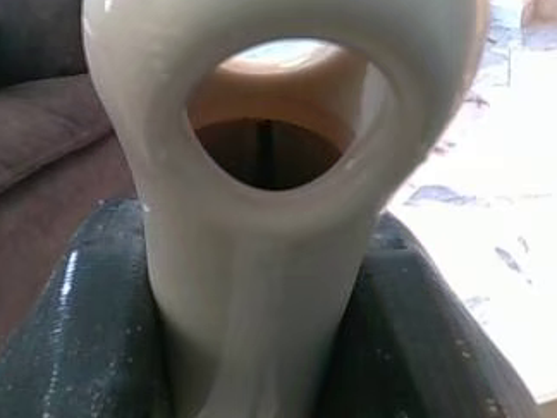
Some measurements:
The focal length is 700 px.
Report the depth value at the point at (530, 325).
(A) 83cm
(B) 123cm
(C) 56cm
(B)
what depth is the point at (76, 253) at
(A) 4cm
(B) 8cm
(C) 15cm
(B)
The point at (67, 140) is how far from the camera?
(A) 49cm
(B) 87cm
(B)
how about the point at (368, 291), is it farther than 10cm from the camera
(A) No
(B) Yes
(A)
